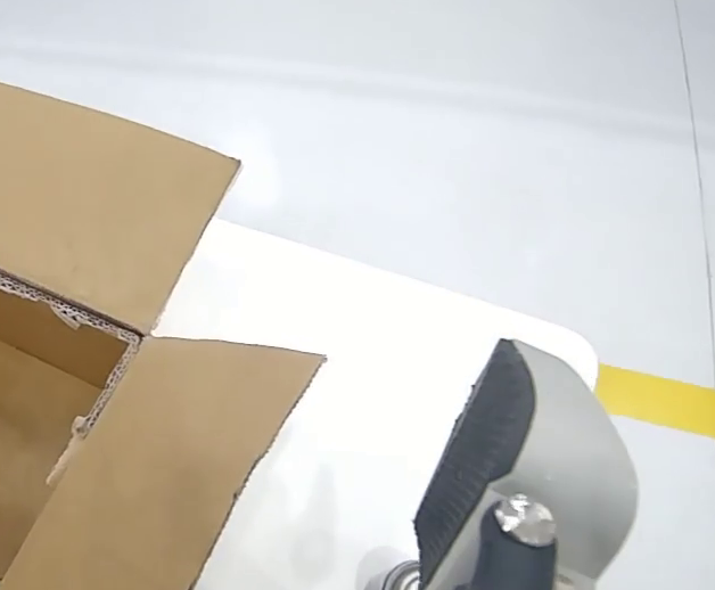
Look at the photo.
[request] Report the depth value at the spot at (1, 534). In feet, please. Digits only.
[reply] 1.1
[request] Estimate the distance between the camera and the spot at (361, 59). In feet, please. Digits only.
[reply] 5.1
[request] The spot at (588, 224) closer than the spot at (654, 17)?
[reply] Yes
